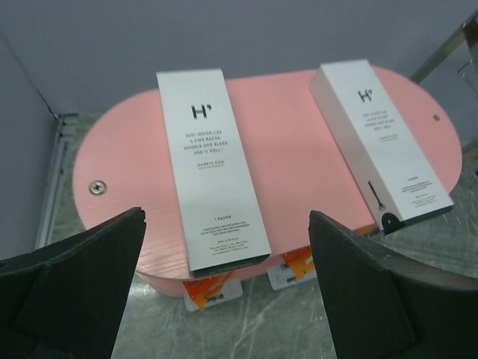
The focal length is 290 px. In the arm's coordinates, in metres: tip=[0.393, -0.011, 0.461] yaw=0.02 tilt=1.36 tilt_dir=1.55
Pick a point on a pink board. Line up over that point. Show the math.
Pink board: at (301, 175)
Going straight down, the gripper lands at: (214, 243)
Error right in the picture ≈ 0.079 m
Error up in the picture ≈ 0.074 m
Picture right, in the arm's axes = (cos(yaw), sin(yaw)) = (cos(0.02), sin(0.02)) = (1.000, 0.020)
Picture up, in the arm's axes = (-sin(yaw), cos(yaw)) = (-0.020, 1.000)
Move = error right · picture right + error up · picture up = 0.079 · (1.000, 0.020) + 0.074 · (-0.020, 1.000) = (0.078, 0.076) m
Target = tip + move = (0.393, -0.011) + (0.078, 0.076) = (0.471, 0.065) m
Length of the move = √(0.078² + 0.076²) = 0.109 m
Lined up before moving (within 0.02 m)? 0.109 ≥ 0.02, so no
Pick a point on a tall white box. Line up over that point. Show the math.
Tall white box: at (404, 194)
Going straight down, the gripper lands at: (214, 243)
Error right in the picture ≈ 0.153 m
Error up in the picture ≈ 0.048 m
Picture right, in the arm's axes = (cos(yaw), sin(yaw)) = (cos(0.02), sin(0.02)) = (1.000, 0.020)
Picture up, in the arm's axes = (-sin(yaw), cos(yaw)) = (-0.020, 1.000)
Move = error right · picture right + error up · picture up = 0.153 · (1.000, 0.020) + 0.048 · (-0.020, 1.000) = (0.152, 0.051) m
Target = tip + move = (0.393, -0.011) + (0.152, 0.051) = (0.545, 0.040) m
Length of the move = √(0.152² + 0.051²) = 0.160 m
Lined up before moving (within 0.02 m)? 0.160 ≥ 0.02, so no
